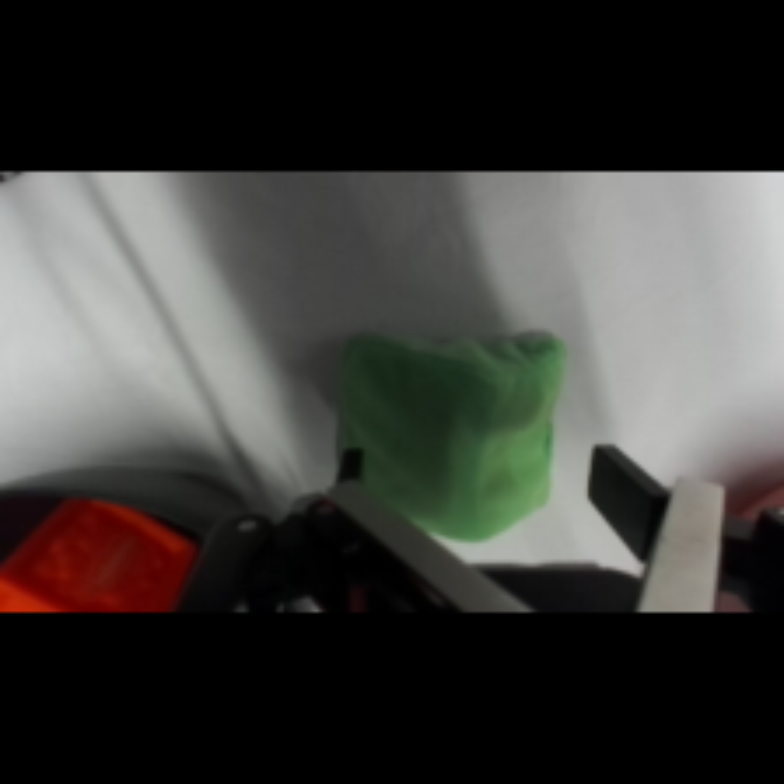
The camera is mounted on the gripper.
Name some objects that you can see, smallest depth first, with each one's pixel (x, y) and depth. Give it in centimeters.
- green bean bag: [456, 439], 15.1 cm
- orange plastic object: [89, 554], 15.8 cm

